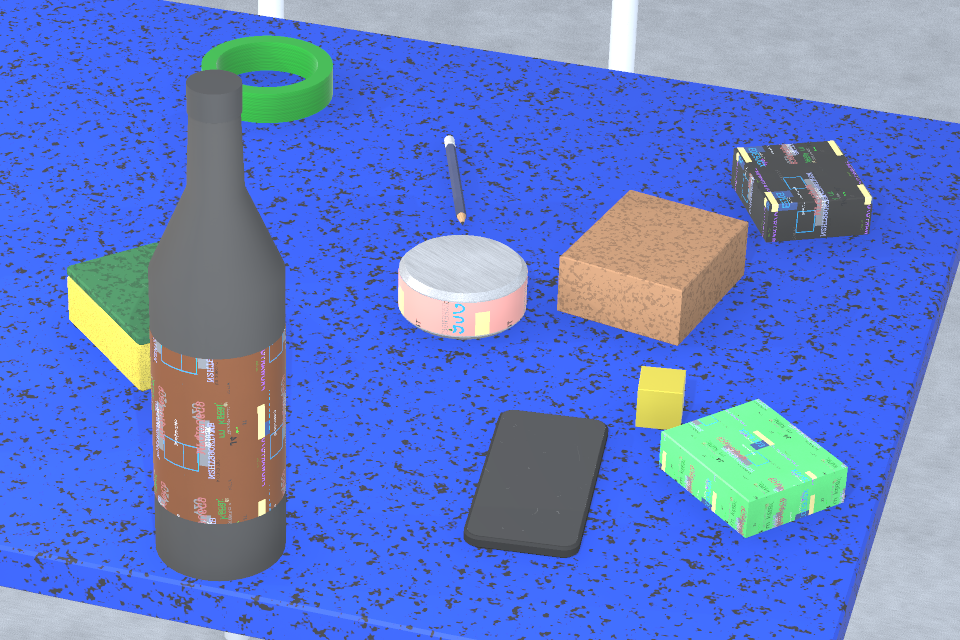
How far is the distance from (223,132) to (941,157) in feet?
2.51

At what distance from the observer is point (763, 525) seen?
5.914 ft

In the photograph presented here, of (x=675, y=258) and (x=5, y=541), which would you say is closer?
(x=5, y=541)

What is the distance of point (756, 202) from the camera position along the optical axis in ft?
6.95

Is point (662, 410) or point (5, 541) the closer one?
point (5, 541)

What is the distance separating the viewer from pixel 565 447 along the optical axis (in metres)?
1.86

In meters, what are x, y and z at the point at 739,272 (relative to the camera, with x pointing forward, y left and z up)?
(2.056, -0.176, 0.032)

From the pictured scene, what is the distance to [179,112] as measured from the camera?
2247mm

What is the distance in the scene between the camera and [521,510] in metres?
1.80

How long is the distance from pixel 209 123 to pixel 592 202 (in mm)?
574

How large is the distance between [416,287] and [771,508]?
30.7cm

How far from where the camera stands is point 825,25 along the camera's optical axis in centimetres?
456.9

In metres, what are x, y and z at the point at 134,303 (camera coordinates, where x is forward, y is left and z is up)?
(1.930, 0.220, 0.010)

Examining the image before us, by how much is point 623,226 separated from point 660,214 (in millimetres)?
31

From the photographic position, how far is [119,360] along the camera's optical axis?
193.0 cm

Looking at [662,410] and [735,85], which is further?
[735,85]

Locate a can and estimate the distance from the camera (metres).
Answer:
(462,287), 1.972 metres

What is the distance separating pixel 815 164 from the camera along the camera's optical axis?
2.14 meters

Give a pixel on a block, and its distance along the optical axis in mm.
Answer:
(660, 398), 1887 mm
